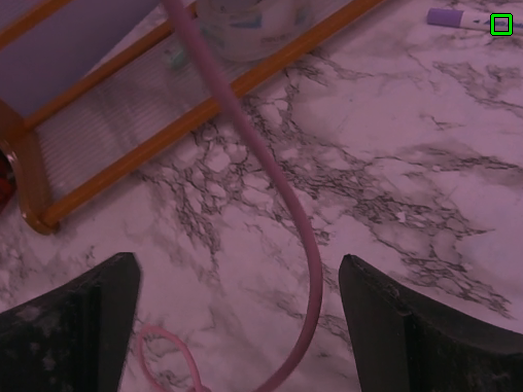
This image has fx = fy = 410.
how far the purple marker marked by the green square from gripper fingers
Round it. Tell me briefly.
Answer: About 33 cm.
